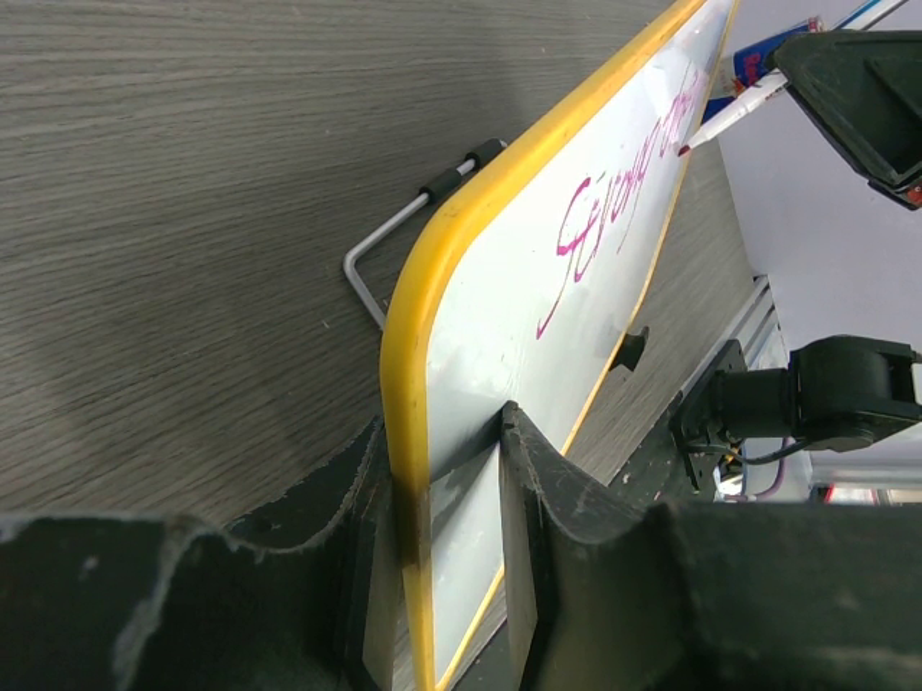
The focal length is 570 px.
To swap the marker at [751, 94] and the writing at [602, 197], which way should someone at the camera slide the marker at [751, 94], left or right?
Left
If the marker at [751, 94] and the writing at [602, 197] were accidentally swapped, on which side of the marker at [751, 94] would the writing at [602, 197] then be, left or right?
Right
